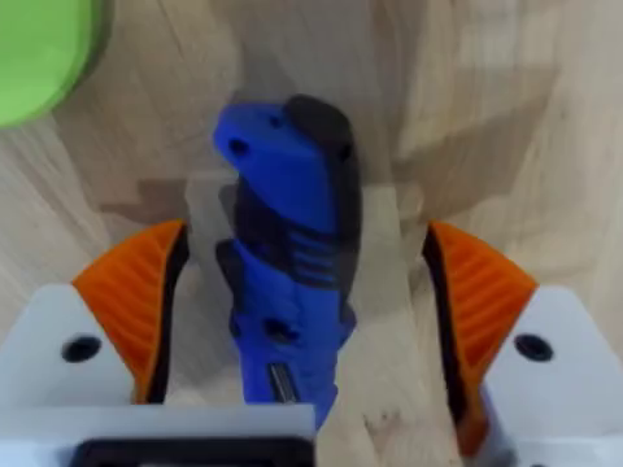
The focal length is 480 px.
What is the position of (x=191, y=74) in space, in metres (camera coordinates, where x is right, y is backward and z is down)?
(-0.041, -0.160, -0.054)

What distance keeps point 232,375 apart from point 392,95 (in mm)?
189

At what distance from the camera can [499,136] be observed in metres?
0.188

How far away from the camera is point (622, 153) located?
0.650 feet

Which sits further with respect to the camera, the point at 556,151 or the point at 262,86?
the point at 556,151

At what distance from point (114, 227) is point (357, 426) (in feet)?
0.732

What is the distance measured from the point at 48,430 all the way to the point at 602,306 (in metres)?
0.272

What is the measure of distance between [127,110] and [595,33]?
0.163 metres

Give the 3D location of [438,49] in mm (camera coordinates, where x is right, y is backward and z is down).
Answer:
(43, -162, -63)

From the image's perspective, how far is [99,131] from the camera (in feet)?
0.560

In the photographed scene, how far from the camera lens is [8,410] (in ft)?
0.371

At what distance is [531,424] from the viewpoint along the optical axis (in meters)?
0.115

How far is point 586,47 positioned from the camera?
166mm

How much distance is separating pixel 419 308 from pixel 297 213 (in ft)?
0.360

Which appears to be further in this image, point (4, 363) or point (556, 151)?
point (556, 151)

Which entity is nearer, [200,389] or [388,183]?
[388,183]

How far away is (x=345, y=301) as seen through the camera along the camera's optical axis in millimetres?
202

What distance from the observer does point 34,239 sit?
7.93 inches

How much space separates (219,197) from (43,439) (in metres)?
0.111

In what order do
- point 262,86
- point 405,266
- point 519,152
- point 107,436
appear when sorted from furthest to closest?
1. point 405,266
2. point 519,152
3. point 262,86
4. point 107,436

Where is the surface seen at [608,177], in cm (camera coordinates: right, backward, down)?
(12.6, -20.6, -2.4)

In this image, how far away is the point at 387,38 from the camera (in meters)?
0.158

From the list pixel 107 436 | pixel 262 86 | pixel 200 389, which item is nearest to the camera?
pixel 107 436
